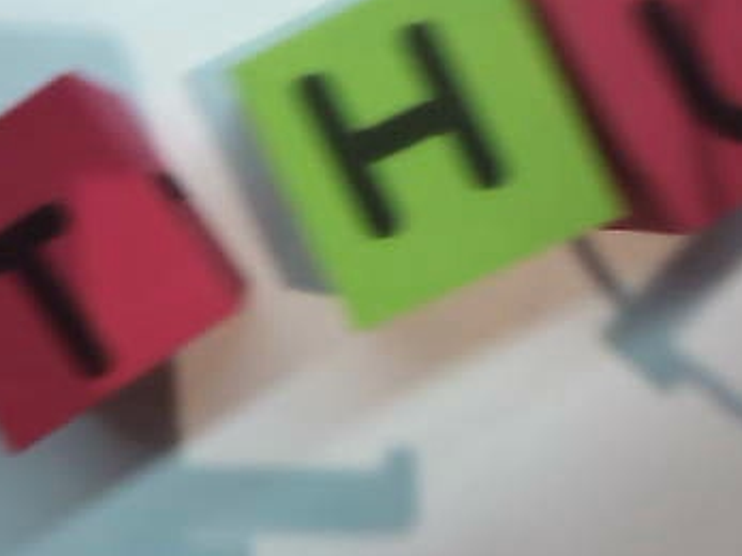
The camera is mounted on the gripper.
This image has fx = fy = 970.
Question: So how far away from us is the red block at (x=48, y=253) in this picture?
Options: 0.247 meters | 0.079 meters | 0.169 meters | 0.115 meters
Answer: 0.169 meters

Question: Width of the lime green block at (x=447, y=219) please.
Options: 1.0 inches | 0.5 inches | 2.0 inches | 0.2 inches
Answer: 2.0 inches

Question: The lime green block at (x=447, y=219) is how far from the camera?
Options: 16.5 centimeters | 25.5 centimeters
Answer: 16.5 centimeters

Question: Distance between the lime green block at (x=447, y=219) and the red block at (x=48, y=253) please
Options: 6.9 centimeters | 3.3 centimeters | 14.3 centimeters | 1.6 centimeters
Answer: 6.9 centimeters

